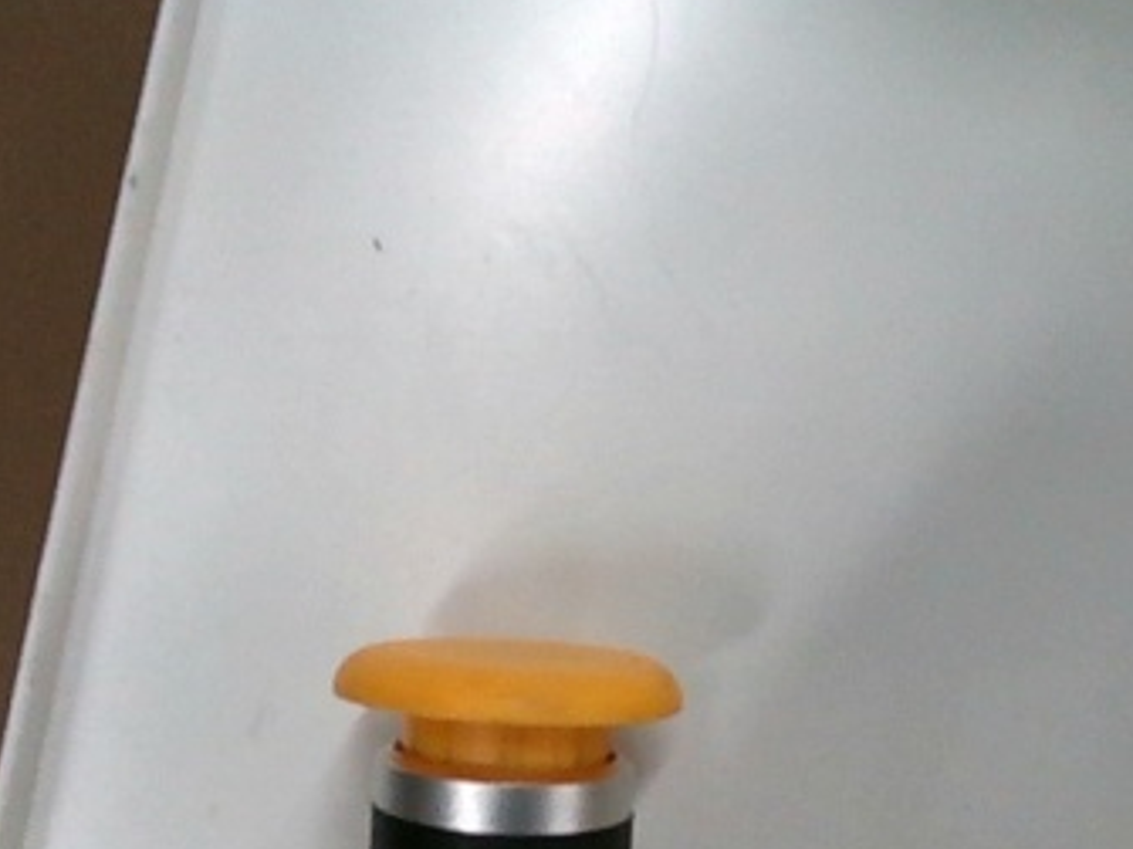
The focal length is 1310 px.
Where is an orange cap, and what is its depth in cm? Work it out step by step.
Pixel: (502, 705)
Edge pixels: (352, 701), (662, 716)
Apparent size = √((662 − 352)² + (716 − 701)²) = 310 px
Real size ≈ 3.4 cm
Depth = focal length × real size ÷ apparent size = 1310 × 3.4 ÷ 310 = 14.4 cm
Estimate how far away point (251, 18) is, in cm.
16.5
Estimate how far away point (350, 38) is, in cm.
16.6
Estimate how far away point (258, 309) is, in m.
0.17
